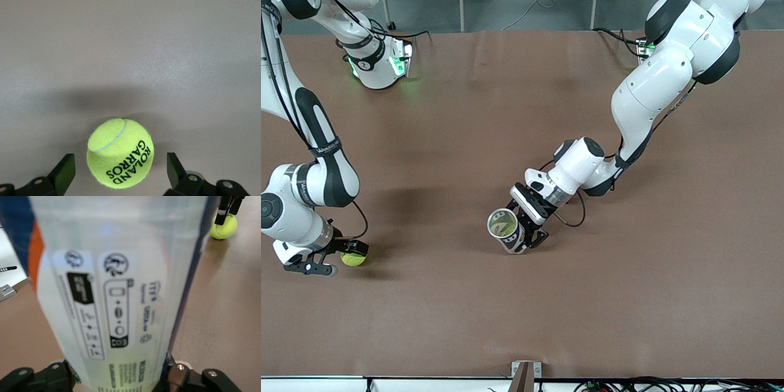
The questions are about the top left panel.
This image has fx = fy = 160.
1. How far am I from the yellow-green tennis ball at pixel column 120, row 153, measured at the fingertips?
~1.3in
